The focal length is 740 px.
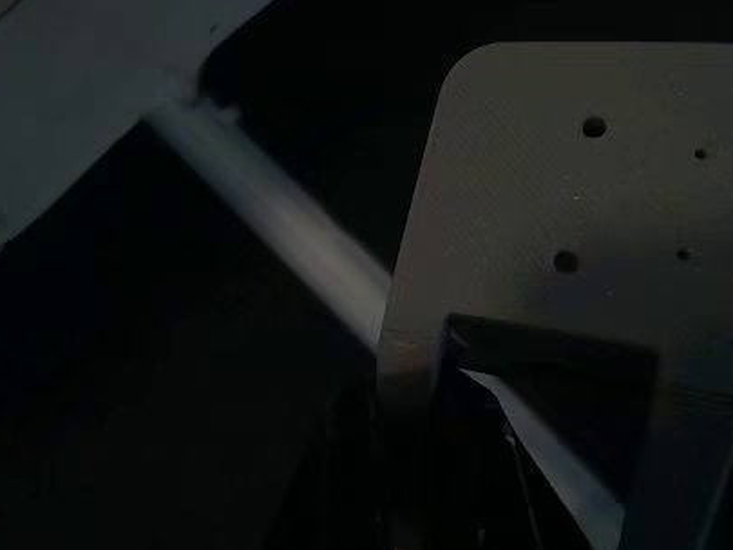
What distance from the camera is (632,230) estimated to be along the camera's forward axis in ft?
0.330

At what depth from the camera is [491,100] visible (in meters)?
0.115

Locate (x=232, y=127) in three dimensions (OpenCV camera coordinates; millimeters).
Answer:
(-128, -142, 707)

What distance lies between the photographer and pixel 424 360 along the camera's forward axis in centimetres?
10.2

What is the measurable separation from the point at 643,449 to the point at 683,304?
0.019 m

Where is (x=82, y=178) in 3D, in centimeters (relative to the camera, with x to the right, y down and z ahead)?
(-27.5, -9.4, 70.3)

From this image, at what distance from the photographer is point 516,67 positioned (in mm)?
115

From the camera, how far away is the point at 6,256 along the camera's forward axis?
2.273 feet

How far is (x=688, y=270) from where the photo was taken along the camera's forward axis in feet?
0.316

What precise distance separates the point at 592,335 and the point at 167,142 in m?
0.662

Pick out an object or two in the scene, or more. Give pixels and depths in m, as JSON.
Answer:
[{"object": "grey bracket", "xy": [599, 263], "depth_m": 0.100}]

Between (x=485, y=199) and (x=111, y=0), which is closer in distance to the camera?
(x=485, y=199)

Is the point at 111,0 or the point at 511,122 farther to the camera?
the point at 111,0

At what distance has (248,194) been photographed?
69.8 cm

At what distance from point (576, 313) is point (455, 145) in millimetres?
33

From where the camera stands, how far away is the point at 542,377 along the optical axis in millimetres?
102

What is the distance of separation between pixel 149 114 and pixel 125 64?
58 mm
